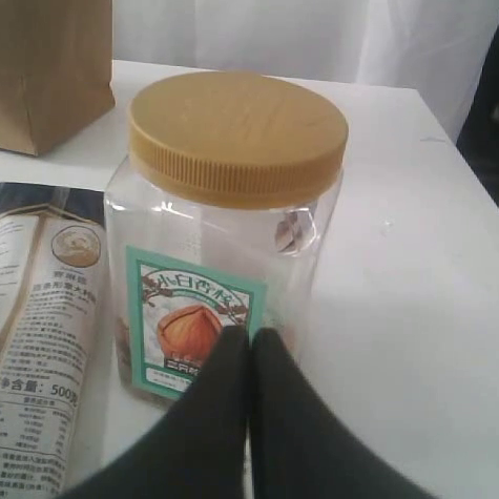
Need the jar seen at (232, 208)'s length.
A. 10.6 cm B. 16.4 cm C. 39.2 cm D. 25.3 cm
B
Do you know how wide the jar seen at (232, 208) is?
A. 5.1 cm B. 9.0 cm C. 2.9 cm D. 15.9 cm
B
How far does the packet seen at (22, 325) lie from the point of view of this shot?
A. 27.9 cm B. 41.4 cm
A
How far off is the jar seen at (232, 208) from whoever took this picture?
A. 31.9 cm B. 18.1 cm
B
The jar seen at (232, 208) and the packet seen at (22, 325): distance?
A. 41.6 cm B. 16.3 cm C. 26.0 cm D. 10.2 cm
B
